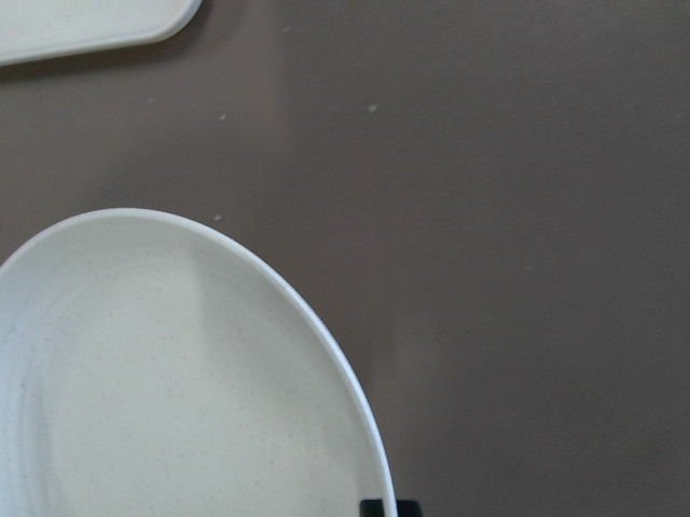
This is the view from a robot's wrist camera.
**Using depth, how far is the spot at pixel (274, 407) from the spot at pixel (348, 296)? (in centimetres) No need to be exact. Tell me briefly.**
From the spot at pixel (274, 407) to the spot at pixel (348, 296) it is 8 centimetres.

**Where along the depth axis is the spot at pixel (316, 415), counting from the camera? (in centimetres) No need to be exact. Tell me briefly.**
Seen from the camera, the spot at pixel (316, 415) lies at a depth of 17 centimetres.

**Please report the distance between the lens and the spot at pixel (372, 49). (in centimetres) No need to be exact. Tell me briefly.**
The spot at pixel (372, 49) has a depth from the camera of 23 centimetres.

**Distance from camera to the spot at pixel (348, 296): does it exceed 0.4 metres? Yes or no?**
No

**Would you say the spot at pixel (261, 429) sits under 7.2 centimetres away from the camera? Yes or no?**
No

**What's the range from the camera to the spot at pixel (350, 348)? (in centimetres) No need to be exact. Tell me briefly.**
Looking through the camera, the spot at pixel (350, 348) is about 24 centimetres away.

